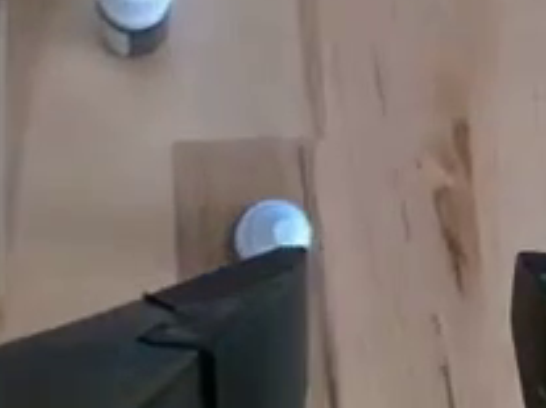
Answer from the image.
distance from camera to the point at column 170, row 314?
About 8.4 centimetres
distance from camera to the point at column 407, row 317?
About 24.5 centimetres
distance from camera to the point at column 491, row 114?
About 25.5 centimetres
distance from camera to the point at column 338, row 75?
About 24.9 centimetres
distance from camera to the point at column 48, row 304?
About 23.1 centimetres
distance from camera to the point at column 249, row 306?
About 8.7 centimetres
